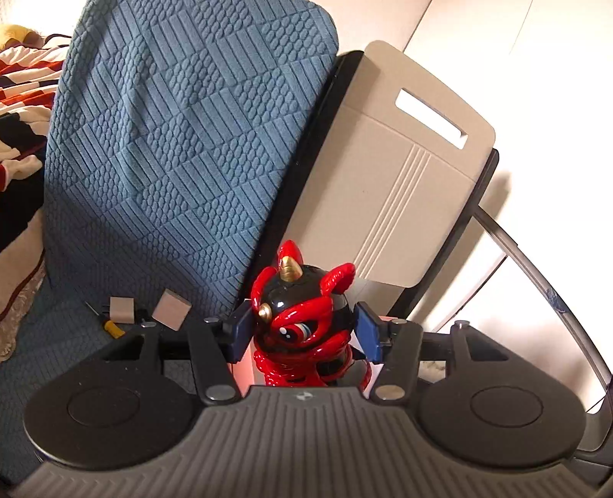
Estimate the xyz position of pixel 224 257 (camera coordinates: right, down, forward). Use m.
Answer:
(-0.115, 0.024, 0.401)

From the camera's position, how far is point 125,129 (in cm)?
29.0

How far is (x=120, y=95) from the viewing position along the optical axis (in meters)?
0.27

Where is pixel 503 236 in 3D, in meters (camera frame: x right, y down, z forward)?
(0.419, -0.007, 0.508)

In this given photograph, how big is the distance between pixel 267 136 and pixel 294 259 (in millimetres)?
235

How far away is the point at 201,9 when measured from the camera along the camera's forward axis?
0.792 feet

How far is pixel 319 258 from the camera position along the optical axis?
0.44 m

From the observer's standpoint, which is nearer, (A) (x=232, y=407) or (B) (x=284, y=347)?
(A) (x=232, y=407)

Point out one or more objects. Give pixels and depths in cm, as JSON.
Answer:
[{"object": "blue textured cushion cover", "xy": [172, 153], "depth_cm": 32.2}]

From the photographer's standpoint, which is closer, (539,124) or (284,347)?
(284,347)

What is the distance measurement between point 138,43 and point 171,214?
0.770 feet

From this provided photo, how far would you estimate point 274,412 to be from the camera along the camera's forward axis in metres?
0.06

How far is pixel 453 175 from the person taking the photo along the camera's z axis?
422mm

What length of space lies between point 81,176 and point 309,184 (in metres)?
0.32

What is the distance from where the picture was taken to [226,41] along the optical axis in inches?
10.61

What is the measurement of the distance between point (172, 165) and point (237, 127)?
0.10m

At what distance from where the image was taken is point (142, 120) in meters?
0.29

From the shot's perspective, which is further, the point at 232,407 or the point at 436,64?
the point at 436,64
